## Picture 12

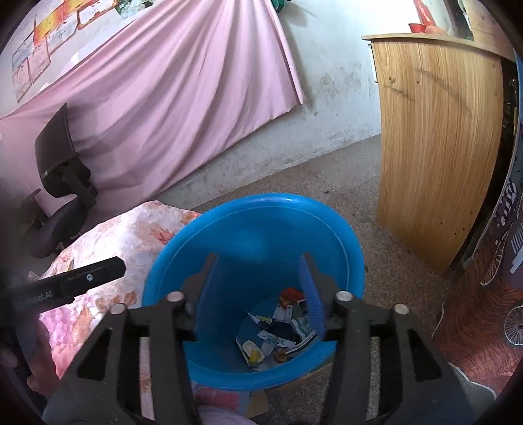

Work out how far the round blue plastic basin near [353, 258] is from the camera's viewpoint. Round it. 18 centimetres.
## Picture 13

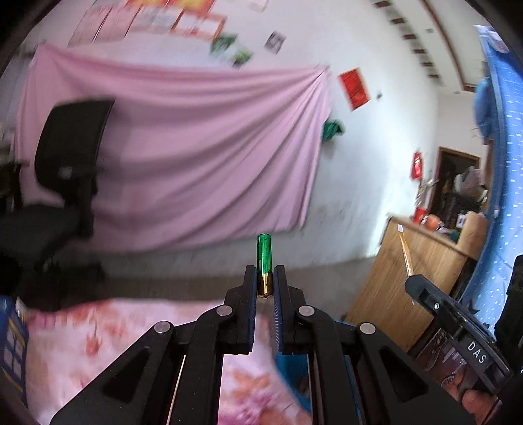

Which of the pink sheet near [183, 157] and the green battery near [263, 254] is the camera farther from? The pink sheet.
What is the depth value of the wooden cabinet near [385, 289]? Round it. 72 centimetres.
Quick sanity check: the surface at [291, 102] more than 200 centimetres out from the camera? No.
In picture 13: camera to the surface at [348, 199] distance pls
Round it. 161 centimetres.
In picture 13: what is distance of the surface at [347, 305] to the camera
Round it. 123 centimetres.
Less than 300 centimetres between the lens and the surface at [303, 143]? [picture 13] Yes.
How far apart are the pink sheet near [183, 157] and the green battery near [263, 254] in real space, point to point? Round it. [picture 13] 90 centimetres.
